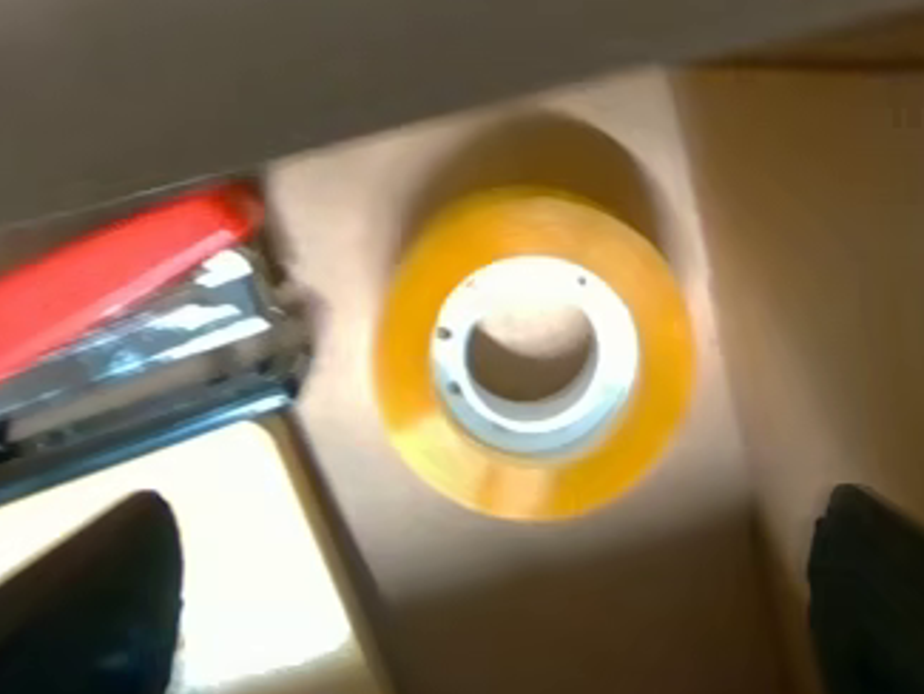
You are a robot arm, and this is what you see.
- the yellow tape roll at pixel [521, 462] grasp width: 6 cm
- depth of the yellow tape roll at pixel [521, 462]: 17 cm
